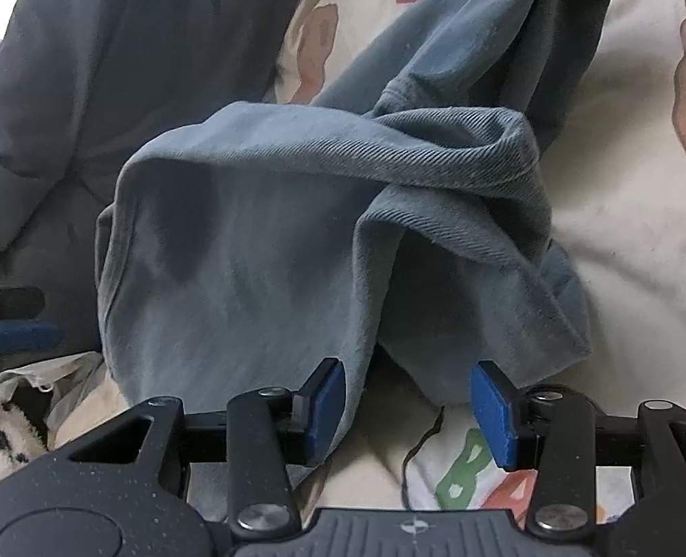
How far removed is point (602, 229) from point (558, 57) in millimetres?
119

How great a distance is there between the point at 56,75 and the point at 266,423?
0.701m

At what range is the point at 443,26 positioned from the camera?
0.276m

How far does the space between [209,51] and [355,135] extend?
541 mm

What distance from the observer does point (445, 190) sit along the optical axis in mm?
156

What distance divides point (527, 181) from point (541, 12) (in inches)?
6.76

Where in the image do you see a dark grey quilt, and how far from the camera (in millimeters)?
(103, 28), 566 millimeters

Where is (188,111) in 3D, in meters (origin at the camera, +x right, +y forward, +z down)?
(-0.215, 0.641, -0.222)

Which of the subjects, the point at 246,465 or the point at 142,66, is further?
the point at 142,66

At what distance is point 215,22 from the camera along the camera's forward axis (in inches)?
23.35

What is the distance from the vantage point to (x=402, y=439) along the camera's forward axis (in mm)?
285

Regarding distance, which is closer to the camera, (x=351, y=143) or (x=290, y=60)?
(x=351, y=143)

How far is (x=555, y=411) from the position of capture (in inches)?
3.37

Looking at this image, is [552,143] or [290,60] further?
[290,60]

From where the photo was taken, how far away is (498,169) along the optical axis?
0.476 ft

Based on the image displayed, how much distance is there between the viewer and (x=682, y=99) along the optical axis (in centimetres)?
23.6

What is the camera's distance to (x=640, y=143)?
9.77 inches

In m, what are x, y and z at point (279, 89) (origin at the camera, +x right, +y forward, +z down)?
(-0.090, 0.641, -0.250)
